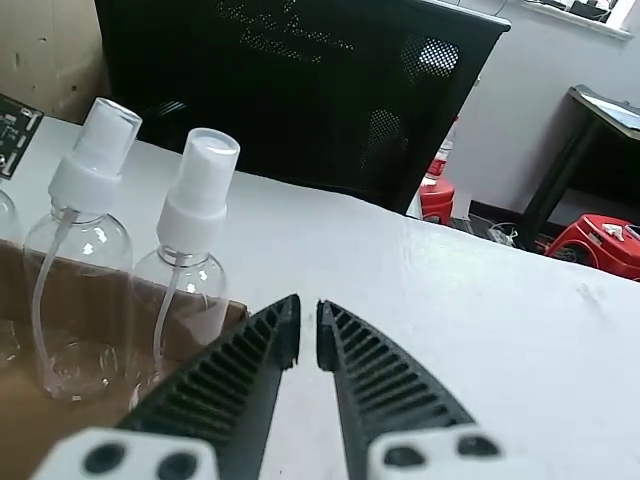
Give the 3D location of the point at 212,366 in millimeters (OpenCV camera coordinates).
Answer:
(-26, 28, 101)

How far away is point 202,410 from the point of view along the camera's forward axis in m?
0.091

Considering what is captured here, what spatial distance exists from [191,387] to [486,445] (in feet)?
0.192

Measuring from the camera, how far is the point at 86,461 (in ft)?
0.233

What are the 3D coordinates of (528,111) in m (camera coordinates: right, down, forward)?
(0.870, -0.561, 1.968)

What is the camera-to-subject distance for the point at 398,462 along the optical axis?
0.242 feet

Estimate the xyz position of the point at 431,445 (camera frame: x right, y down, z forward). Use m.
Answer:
(0.017, 0.034, 0.076)

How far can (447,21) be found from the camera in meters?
0.558

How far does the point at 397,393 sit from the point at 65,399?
235 millimetres

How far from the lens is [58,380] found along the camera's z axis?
253mm

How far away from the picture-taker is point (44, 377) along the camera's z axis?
254 mm

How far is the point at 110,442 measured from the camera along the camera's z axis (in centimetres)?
7.5

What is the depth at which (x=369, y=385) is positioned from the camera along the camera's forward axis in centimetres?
9.9

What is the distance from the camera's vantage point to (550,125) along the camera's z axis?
198.4 cm
